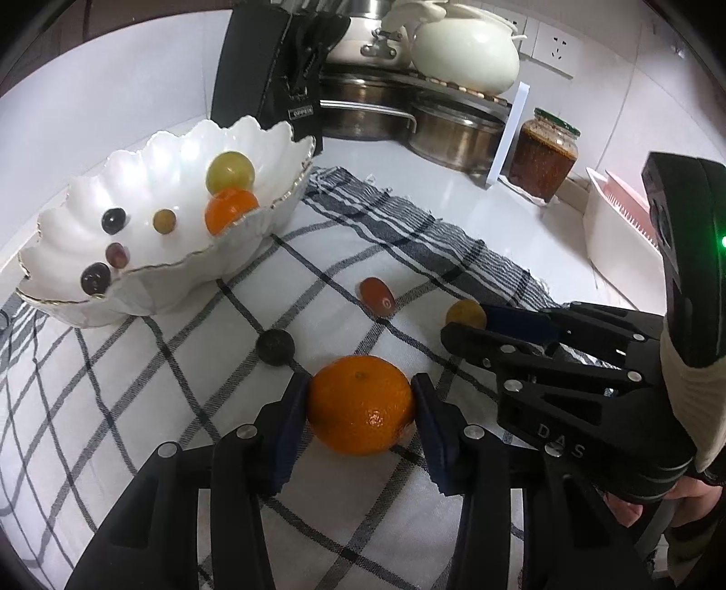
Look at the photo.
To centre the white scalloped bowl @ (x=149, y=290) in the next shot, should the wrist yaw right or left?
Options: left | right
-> left
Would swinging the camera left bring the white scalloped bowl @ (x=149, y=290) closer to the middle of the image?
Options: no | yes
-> yes
